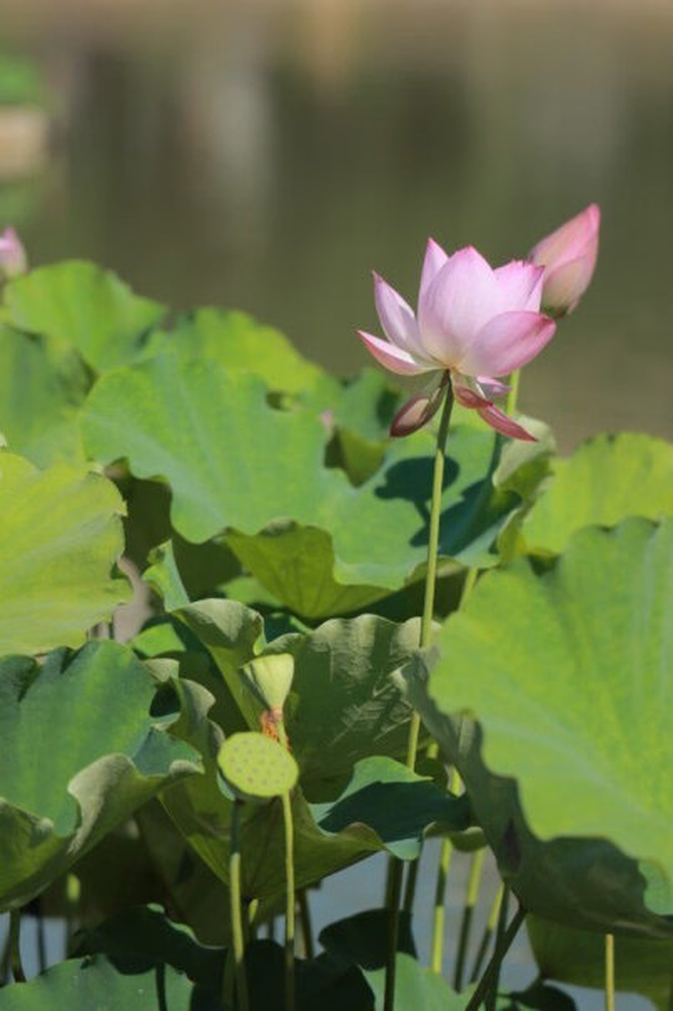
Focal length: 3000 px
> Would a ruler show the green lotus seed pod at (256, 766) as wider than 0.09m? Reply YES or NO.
NO
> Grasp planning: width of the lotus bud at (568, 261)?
around 0.06m
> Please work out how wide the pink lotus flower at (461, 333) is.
around 0.18m
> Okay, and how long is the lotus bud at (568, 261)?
around 0.11m
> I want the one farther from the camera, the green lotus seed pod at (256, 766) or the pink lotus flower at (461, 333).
the pink lotus flower
